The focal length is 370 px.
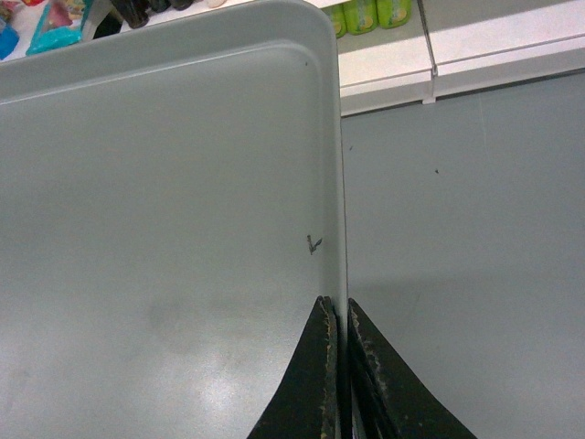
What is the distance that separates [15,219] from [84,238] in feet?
0.14

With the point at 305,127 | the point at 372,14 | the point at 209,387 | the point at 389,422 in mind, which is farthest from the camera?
the point at 372,14

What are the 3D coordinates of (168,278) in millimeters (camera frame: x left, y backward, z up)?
(42, -120, -17)

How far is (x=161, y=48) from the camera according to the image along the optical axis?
0.543 feet

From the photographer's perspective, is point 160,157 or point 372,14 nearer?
point 160,157

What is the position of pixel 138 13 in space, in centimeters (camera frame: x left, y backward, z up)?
(45.6, -104.3, 60.8)

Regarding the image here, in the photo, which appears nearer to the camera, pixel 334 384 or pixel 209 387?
pixel 334 384

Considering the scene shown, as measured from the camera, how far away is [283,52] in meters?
0.15

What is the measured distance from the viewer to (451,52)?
3.397 feet

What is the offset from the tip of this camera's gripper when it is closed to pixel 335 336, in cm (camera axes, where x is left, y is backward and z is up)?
(0.1, 2.1, -0.1)

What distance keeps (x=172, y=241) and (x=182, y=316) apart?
1.07 inches

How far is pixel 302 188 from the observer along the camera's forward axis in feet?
0.41

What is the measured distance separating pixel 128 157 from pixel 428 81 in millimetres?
1072

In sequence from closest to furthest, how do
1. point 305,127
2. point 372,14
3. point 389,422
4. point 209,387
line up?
point 389,422
point 209,387
point 305,127
point 372,14

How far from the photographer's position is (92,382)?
0.376 ft

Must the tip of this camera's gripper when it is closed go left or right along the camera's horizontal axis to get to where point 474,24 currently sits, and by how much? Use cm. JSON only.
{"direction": "right", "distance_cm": 50.7}

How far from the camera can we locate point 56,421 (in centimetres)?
11.1

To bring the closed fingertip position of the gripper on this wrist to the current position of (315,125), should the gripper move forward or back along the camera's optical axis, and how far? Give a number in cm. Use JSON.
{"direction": "forward", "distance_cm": 3.4}

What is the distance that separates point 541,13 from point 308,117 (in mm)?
1217

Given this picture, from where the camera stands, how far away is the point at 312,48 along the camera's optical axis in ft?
0.48

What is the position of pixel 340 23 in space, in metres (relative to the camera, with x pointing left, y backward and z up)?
(-0.130, -1.104, 0.614)

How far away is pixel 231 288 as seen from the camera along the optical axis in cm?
11.4

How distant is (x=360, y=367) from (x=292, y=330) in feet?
0.10

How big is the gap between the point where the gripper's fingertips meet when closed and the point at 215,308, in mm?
36

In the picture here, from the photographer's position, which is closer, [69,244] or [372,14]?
[69,244]

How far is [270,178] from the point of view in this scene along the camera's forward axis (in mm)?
130

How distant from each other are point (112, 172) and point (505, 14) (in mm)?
1263
